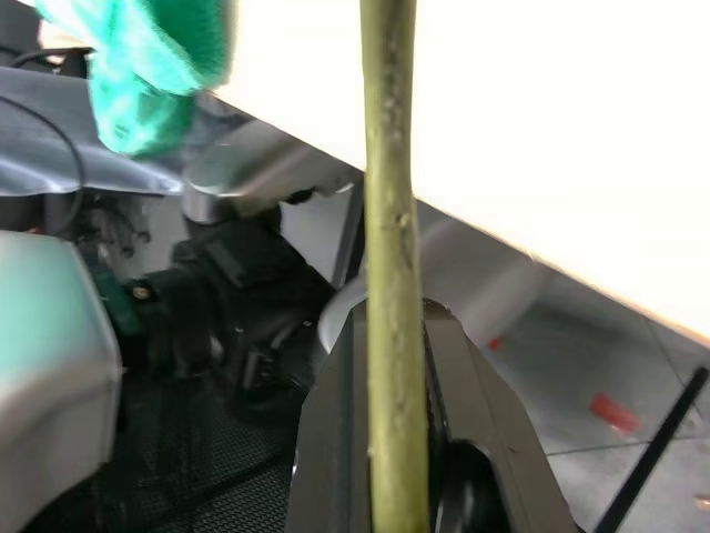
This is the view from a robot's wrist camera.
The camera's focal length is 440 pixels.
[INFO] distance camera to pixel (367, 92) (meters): 0.059
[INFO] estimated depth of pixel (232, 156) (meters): 0.424
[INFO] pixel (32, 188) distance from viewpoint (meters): 0.710
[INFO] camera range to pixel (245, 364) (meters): 0.296
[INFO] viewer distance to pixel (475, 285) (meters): 0.302
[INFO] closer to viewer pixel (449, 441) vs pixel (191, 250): pixel (449, 441)
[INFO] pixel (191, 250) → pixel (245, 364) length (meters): 0.100
